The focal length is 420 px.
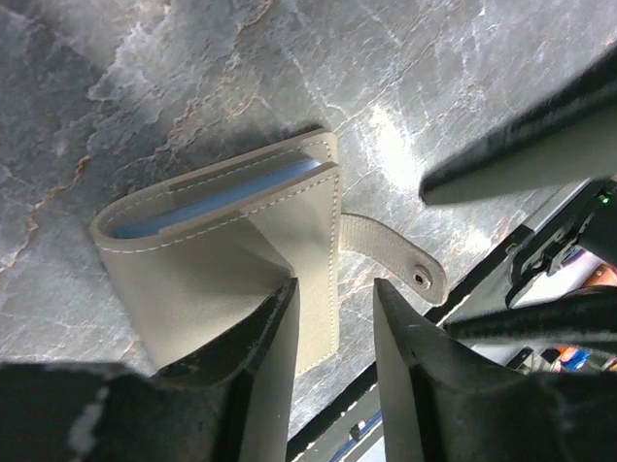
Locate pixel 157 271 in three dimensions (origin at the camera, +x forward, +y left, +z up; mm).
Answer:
(119, 41, -11)

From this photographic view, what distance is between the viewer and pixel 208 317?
0.140m

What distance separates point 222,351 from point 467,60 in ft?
0.496

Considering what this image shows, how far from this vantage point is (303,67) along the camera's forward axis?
0.417ft

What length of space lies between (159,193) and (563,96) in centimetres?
10.2

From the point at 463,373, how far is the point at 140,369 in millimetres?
131

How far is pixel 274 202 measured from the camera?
12.6 cm

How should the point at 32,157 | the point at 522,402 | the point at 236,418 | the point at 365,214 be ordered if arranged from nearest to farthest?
the point at 522,402
the point at 236,418
the point at 32,157
the point at 365,214

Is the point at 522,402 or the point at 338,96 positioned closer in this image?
the point at 522,402

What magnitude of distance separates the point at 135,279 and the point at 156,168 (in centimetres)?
3.1

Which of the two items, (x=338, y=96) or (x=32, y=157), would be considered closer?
(x=32, y=157)

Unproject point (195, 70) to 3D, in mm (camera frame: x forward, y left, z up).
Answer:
(110, 29, 41)

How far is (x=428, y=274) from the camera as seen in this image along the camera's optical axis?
15.6cm

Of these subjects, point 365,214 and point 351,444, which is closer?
point 365,214

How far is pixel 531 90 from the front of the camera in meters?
0.210

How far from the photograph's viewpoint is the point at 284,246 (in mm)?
139

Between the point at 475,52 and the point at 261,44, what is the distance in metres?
0.099

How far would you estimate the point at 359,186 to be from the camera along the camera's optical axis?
0.175 m

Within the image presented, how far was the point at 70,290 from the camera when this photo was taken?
12.6cm

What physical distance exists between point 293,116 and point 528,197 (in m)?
0.224

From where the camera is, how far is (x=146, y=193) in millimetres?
120

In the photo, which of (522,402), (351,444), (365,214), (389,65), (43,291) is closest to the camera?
(522,402)

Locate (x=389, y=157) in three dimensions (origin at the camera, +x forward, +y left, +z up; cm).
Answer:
(17.5, -3.4, 3.1)
